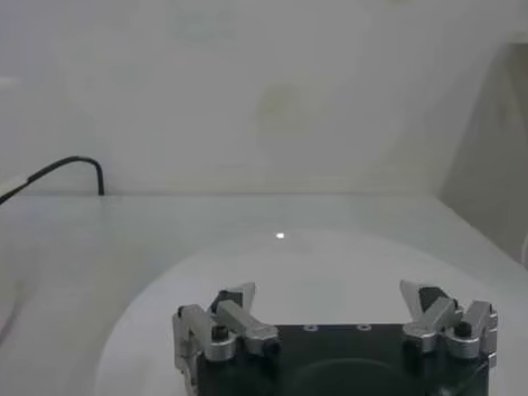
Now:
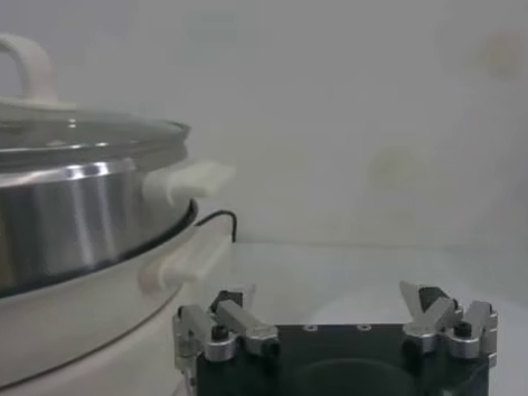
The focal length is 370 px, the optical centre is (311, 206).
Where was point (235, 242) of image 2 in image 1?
[103, 195]
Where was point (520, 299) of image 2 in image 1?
[409, 239]
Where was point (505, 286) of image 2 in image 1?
[395, 227]
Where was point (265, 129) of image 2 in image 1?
[124, 56]
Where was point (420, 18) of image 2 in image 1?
out of view
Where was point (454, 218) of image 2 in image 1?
[350, 160]
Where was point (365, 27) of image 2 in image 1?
out of view
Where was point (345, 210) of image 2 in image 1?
[230, 154]
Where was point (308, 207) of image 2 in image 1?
[187, 152]
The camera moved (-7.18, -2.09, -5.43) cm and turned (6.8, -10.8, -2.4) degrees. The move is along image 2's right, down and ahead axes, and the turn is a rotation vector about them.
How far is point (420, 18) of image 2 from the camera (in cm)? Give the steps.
In image 1: out of view, so can't triangulate
Depth ≈ 56.5 cm
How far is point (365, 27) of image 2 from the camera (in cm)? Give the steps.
In image 1: out of view, so can't triangulate
Depth ≈ 56.8 cm
